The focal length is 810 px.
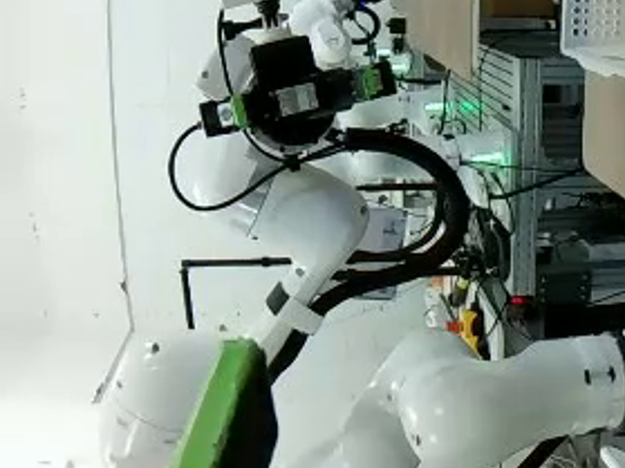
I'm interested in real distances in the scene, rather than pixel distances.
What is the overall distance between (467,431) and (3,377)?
4576 mm

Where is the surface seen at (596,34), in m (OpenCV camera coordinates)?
(0.299, -0.210, 0.802)

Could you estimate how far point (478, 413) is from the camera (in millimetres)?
764

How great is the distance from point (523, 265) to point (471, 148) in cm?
30.5

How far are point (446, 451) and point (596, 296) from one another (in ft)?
4.400

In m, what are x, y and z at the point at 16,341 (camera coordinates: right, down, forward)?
(-1.983, 0.742, 5.177)

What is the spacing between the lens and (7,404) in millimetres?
4496

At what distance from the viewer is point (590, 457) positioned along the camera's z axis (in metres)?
3.239

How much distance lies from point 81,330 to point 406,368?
4.783 metres

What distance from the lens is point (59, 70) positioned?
487.2 centimetres

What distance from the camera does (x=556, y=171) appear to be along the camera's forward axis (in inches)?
72.29

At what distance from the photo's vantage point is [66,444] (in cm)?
416.9

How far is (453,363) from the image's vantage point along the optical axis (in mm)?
820

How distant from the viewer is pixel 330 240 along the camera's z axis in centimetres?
78.1

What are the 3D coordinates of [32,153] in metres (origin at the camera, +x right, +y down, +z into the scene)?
(-1.811, -0.472, 5.009)

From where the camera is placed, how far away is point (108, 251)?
17.019ft
